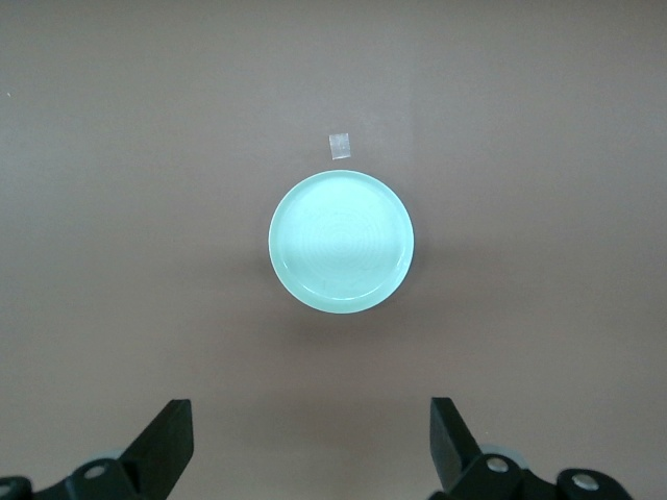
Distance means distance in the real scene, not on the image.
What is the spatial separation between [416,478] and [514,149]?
478mm

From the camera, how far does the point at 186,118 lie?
508 mm

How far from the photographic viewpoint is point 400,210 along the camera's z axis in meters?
0.512

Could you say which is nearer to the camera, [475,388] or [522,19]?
[522,19]

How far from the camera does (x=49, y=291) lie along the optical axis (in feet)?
1.822

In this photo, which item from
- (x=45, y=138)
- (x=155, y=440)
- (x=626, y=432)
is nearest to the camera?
(x=155, y=440)

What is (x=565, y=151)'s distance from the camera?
49.8 centimetres

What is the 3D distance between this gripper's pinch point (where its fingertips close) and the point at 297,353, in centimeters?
40.4

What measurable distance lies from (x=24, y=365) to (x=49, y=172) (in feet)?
0.924

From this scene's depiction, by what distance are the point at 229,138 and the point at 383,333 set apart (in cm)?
32.6

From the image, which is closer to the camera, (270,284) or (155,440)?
(155,440)

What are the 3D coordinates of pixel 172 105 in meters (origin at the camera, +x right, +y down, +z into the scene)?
(-0.207, -0.188, 0.506)

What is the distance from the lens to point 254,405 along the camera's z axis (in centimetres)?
57.5

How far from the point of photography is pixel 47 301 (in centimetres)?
55.8

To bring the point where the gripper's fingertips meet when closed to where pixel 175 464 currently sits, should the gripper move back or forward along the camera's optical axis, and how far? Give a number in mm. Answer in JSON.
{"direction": "back", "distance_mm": 29}

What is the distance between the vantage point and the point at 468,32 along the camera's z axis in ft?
1.571

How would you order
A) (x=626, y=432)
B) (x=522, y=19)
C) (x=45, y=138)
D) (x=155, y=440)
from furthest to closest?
(x=626, y=432), (x=45, y=138), (x=522, y=19), (x=155, y=440)

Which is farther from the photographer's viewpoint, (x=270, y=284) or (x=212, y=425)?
(x=212, y=425)

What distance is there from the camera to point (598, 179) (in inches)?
19.76

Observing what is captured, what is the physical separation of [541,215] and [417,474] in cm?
40.4

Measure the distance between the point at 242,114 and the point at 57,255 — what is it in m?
0.319

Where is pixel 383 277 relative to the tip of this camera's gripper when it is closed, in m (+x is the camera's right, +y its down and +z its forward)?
(0.071, -0.032, 0.370)

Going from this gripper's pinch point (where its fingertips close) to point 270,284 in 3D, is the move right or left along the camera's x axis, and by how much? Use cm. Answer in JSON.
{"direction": "left", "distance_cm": 7.9}

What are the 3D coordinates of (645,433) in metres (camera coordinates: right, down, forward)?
(0.432, 0.251, 0.561)

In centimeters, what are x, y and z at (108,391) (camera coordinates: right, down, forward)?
(-33.0, 19.8, 57.9)

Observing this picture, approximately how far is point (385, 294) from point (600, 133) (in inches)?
13.07

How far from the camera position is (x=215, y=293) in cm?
54.8
